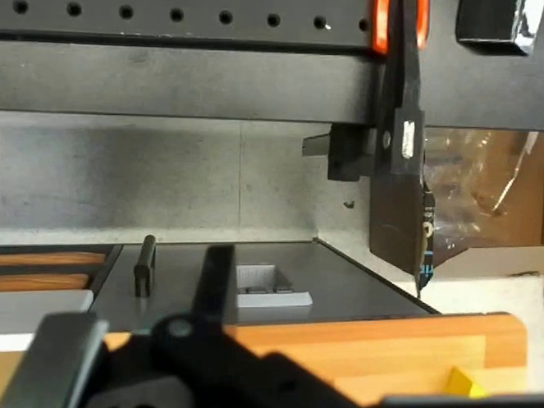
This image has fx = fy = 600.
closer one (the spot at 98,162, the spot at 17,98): the spot at 17,98
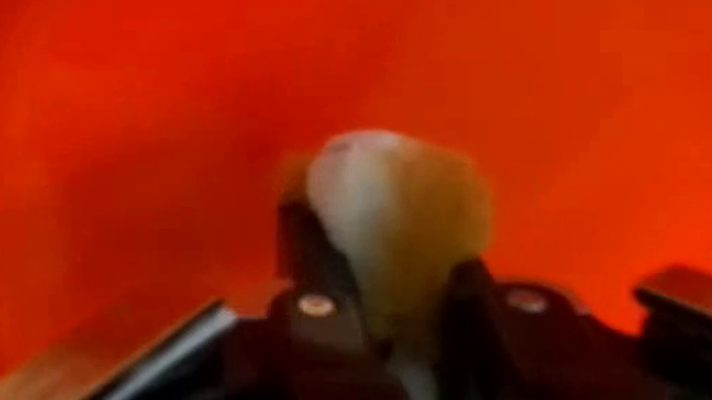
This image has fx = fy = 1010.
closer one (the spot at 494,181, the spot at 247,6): the spot at 247,6
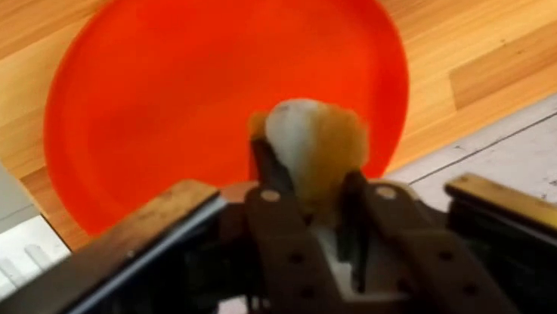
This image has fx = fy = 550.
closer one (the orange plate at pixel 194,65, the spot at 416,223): the spot at 416,223
